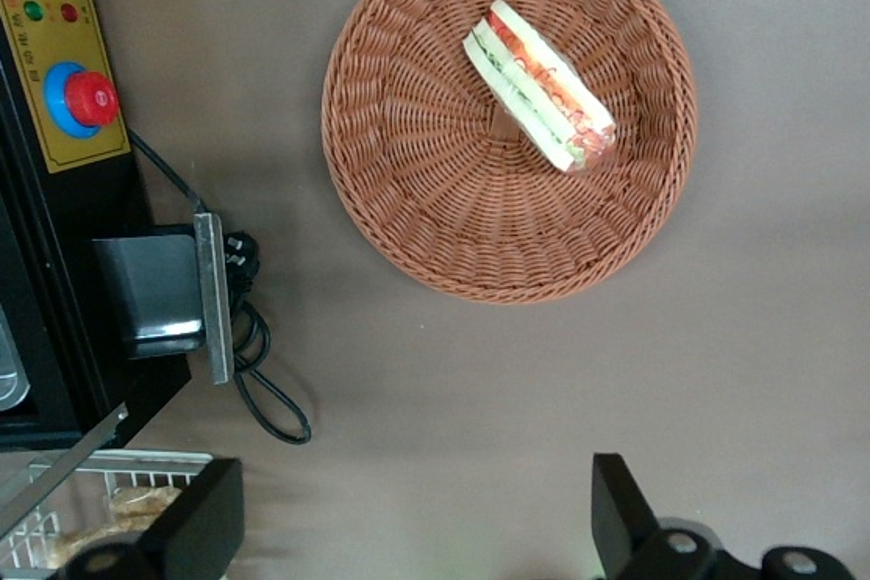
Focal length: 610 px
**If someone claimed the round wicker basket near x=406, y=233 is smaller than the sandwich, would they be in error?**
yes

**In a largest-first ranking, would it be wrong to place the round wicker basket near x=406, y=233 behind the sandwich?**
yes

